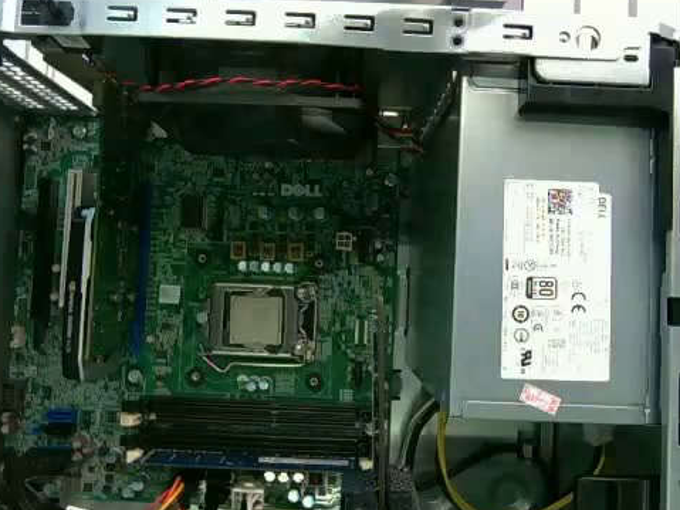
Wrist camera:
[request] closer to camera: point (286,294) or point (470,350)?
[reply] Point (470,350).
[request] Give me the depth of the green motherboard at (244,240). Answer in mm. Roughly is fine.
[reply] The depth is 359 millimetres.
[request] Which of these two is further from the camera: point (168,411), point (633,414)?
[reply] Point (168,411).
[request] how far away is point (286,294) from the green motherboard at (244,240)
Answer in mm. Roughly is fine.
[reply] 44 millimetres or so.
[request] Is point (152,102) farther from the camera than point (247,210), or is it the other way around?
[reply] It's point (247,210).
